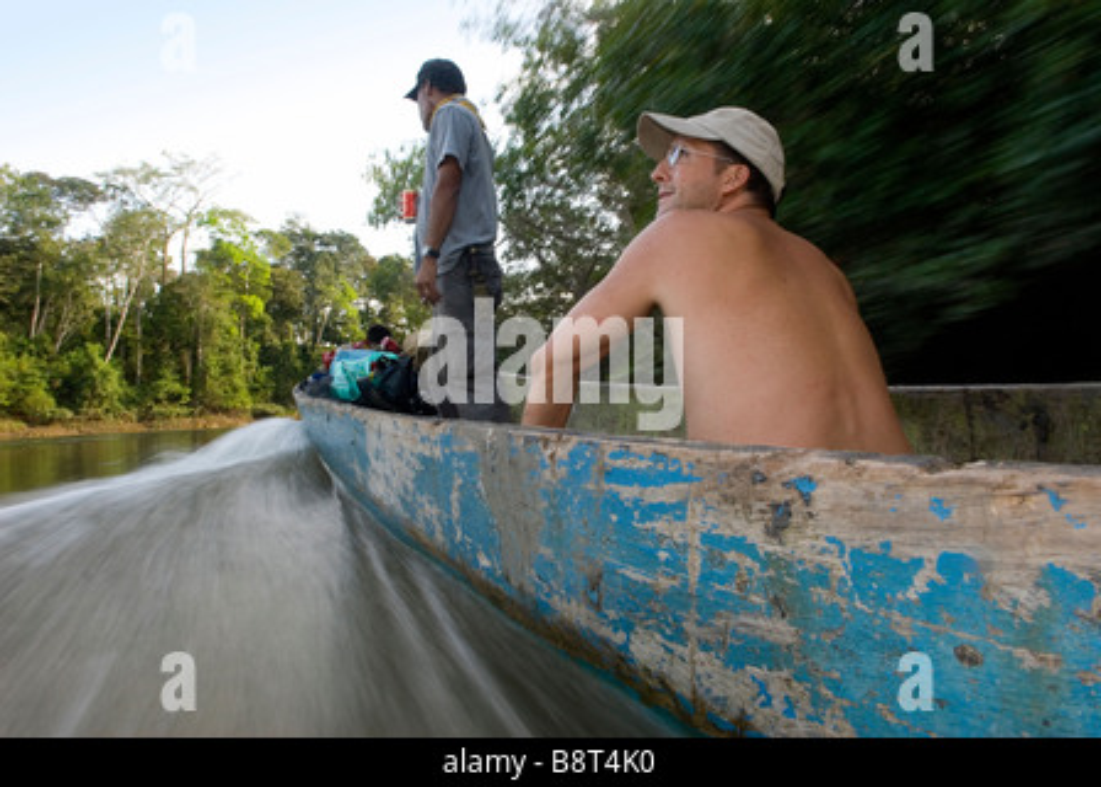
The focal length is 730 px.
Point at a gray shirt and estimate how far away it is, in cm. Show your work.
Position in the image: (473, 190)
Endpoints: (450, 269), (458, 102)
Size in the image = sqrt((458 - 450)^2 + (269 - 102)^2) = 167 px
Physical size: about 57.6 cm
Depth = focal length * physical size / size in the image = 730 * 57.6 / 167 = 251.8 cm
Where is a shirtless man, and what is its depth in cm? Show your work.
Position in the image: (736, 301)
Endpoints: (642, 119), (829, 448)
Size in the image = sqrt((829 - 642)^2 + (448 - 119)^2) = 378 px
Physical size: about 60.6 cm
Depth = focal length * physical size / size in the image = 730 * 60.6 / 378 = 117.0 cm
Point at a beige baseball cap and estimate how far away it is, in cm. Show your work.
Position in the image: (721, 131)
Endpoints: (640, 121), (782, 151)
Size in the image = sqrt((782 - 640)^2 + (151 - 121)^2) = 145 px
Physical size: about 26.9 cm
Depth = focal length * physical size / size in the image = 730 * 26.9 / 145 = 135.4 cm
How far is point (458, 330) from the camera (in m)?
2.43
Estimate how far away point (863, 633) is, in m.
0.81
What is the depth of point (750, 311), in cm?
111.9
